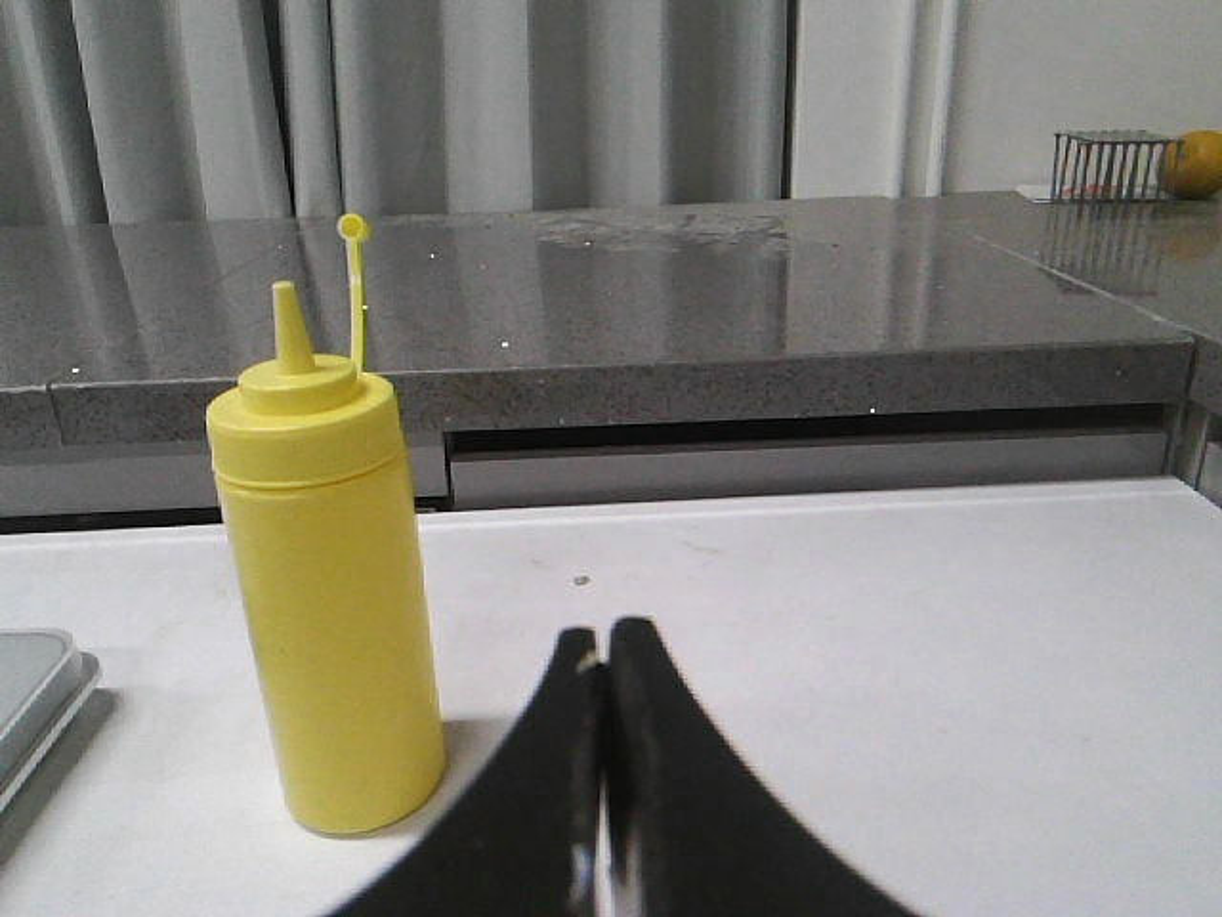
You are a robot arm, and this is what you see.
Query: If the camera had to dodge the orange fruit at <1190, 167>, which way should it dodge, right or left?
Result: left
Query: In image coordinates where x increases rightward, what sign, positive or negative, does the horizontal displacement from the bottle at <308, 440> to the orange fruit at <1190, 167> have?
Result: positive
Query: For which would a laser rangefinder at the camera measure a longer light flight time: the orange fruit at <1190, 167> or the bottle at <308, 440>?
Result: the orange fruit
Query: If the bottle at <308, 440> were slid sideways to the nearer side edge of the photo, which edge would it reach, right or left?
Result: left
